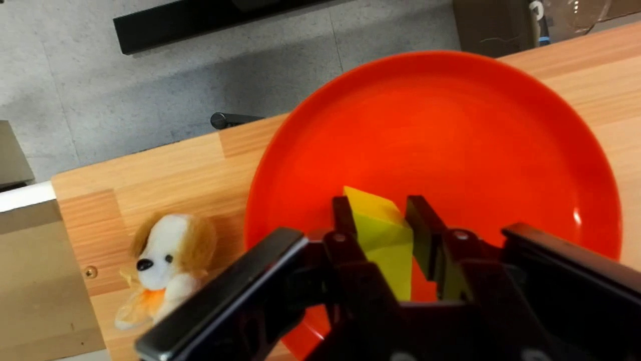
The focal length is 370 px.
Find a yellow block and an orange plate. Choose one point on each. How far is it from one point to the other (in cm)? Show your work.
Yellow block: at (384, 240), depth ≈ 16.5 cm
Orange plate: at (451, 135), depth ≈ 17.7 cm
Offset in the image plane ≈ 6.0 cm
Depth offset = 17.7 - 16.5 = 1.2 cm
Distance = sqrt(offset in the image plane^2 + depth offset^2) = sqrt(6.0^2 + 1.2^2) = 6.1 cm
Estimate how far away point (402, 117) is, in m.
0.179
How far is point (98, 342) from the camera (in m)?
0.350
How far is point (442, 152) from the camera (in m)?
0.179
